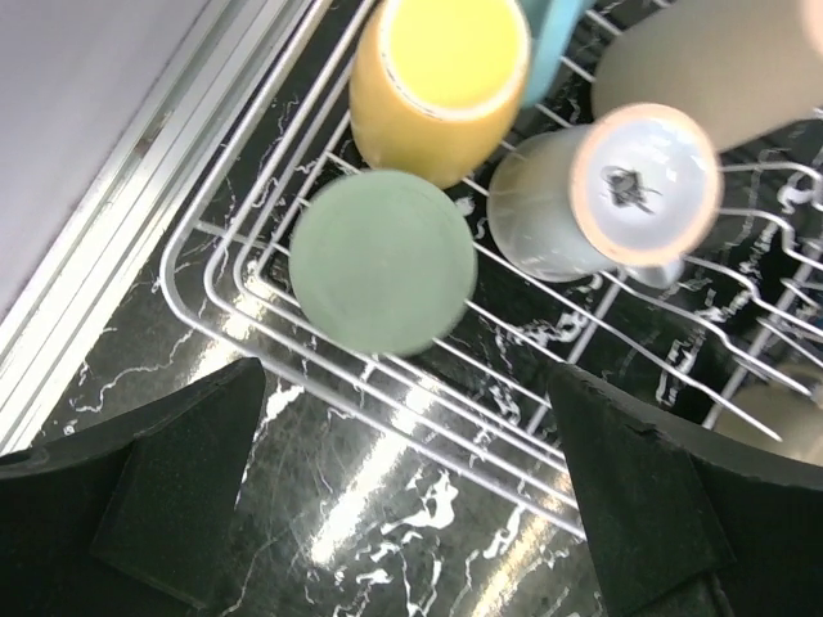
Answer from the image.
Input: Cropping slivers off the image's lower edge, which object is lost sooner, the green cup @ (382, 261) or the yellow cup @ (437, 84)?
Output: the green cup
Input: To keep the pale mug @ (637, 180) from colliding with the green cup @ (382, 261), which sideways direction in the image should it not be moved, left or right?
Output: left
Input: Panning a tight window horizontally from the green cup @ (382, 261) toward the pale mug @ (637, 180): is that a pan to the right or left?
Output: right
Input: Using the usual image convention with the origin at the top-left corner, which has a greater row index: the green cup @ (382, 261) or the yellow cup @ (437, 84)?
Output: the green cup
